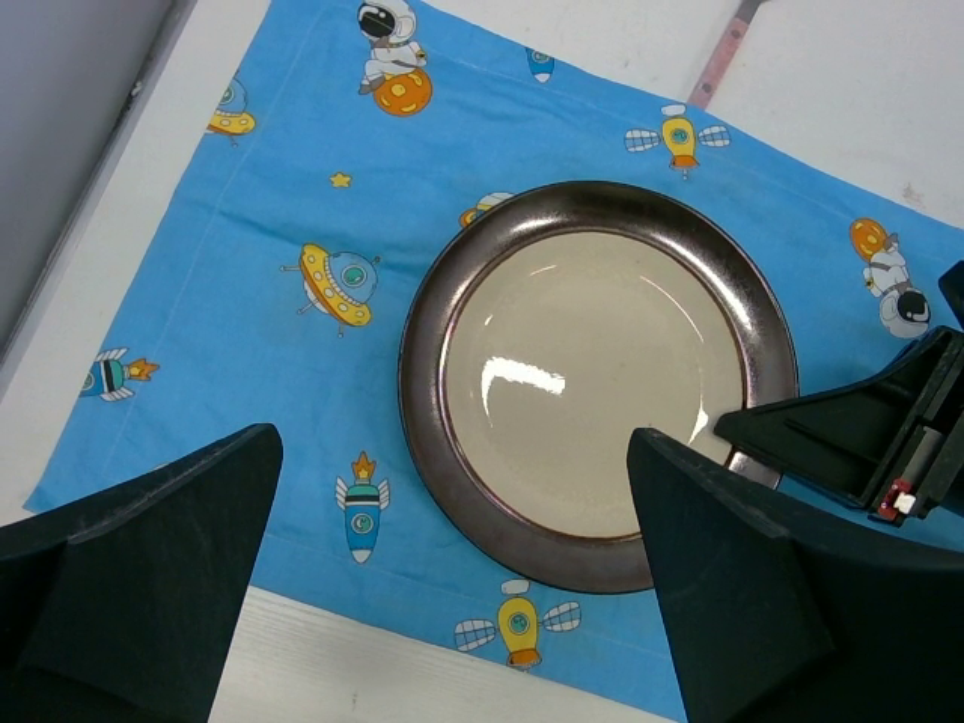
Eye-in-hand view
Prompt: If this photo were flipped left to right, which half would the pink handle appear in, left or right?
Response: left

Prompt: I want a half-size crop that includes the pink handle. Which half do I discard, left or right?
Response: left

